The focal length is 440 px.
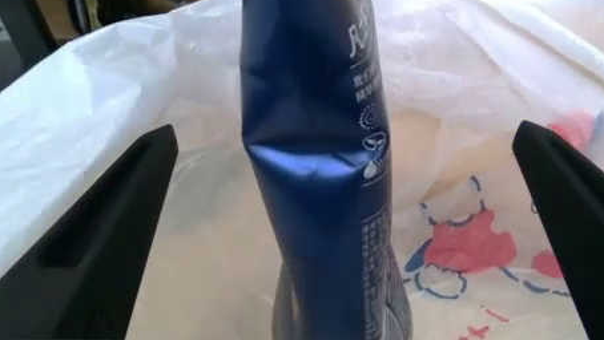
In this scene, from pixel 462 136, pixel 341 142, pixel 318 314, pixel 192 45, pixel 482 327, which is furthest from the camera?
pixel 462 136

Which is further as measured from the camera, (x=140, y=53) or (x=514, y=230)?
(x=514, y=230)

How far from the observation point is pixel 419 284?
223 mm

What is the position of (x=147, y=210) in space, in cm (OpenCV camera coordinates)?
(-3.5, 0.9, 9.9)

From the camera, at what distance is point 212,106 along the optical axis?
157mm

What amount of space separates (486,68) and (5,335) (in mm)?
201

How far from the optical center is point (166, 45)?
0.120 meters

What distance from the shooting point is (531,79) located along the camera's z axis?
0.643ft

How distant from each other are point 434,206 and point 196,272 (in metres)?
0.132

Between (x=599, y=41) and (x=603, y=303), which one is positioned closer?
(x=603, y=303)

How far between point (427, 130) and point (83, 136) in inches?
7.48

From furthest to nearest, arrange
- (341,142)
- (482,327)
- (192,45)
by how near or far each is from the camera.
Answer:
1. (482,327)
2. (192,45)
3. (341,142)

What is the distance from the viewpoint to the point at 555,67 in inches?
7.45

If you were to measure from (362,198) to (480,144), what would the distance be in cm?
17.7

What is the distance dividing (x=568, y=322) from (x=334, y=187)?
17.9cm

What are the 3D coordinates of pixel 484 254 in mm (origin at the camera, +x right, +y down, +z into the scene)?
(96, 44, 227)

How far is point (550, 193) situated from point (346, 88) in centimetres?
6.2

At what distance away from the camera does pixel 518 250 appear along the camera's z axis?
0.225m

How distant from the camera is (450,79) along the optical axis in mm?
205

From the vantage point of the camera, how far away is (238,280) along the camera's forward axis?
213 millimetres

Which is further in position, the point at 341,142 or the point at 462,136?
the point at 462,136

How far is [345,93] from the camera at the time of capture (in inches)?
2.81

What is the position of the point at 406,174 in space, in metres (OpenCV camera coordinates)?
(0.061, 0.002, 0.253)
